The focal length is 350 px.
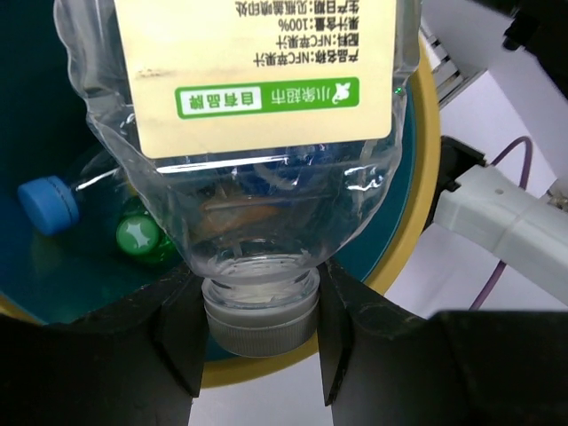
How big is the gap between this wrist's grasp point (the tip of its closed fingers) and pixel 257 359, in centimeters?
4.9

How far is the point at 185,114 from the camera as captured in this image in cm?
7.2

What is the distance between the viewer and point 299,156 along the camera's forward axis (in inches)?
3.14

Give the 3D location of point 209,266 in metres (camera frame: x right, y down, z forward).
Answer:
(-0.019, 0.014, 0.095)

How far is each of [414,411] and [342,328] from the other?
34mm

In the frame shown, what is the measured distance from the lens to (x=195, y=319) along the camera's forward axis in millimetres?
111

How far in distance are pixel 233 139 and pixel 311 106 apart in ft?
0.060

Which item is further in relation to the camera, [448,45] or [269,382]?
[448,45]

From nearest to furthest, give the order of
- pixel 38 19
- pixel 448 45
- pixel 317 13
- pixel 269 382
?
pixel 317 13 < pixel 38 19 < pixel 269 382 < pixel 448 45

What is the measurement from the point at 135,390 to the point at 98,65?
0.066 m

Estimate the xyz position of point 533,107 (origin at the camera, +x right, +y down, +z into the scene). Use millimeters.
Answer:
(403, -171, 541)

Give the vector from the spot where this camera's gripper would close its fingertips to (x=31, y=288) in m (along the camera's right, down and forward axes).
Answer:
(-0.110, 0.017, 0.012)

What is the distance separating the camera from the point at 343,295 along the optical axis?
0.299ft

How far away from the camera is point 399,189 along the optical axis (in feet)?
0.639

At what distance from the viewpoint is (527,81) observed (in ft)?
1.713

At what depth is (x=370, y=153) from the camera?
84mm

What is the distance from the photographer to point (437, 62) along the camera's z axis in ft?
1.797

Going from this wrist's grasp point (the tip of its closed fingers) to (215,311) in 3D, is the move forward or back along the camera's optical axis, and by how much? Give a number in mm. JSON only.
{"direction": "back", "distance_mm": 44}

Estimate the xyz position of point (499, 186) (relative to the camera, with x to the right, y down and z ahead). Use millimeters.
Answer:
(207, -28, 322)

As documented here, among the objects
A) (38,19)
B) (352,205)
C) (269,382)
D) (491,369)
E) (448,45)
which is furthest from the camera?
(448,45)

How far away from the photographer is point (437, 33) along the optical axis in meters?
0.561

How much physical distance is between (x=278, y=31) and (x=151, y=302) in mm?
68

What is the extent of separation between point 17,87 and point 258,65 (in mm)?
195

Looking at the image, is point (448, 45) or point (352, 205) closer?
point (352, 205)

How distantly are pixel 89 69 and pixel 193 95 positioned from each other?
23 millimetres

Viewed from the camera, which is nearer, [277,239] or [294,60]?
[294,60]

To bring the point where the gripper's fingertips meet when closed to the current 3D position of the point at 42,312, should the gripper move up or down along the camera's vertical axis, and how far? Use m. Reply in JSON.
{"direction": "down", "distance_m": 0.027}
